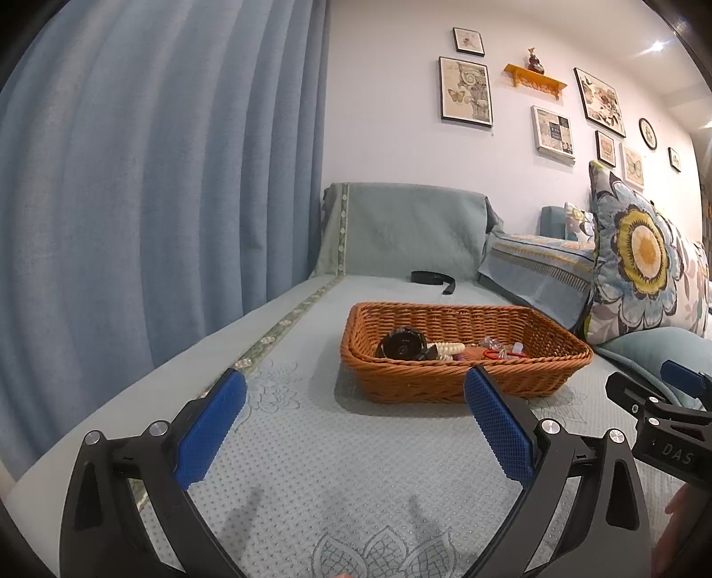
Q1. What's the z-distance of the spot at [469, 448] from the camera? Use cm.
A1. 19.4 cm.

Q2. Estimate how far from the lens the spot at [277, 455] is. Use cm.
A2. 18.7 cm.

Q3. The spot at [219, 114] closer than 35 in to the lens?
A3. Yep.

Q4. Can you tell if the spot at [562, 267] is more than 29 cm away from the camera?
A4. Yep.

